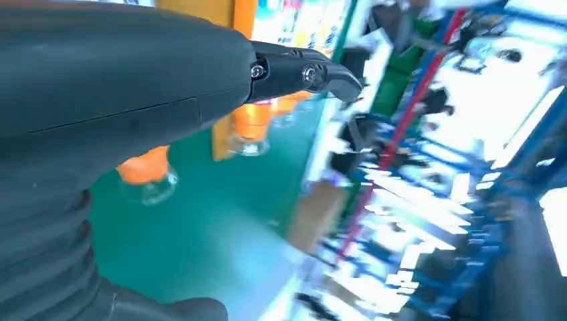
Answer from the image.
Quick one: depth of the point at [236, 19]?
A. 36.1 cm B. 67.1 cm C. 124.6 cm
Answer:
A
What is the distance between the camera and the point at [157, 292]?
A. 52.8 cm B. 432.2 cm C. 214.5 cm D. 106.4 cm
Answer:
A
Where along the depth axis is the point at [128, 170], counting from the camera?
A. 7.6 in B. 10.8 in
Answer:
B
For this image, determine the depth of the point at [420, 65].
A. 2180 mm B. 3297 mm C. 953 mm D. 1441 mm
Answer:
A
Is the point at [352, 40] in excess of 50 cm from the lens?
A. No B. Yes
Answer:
B
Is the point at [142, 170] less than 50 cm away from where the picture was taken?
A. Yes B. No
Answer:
A
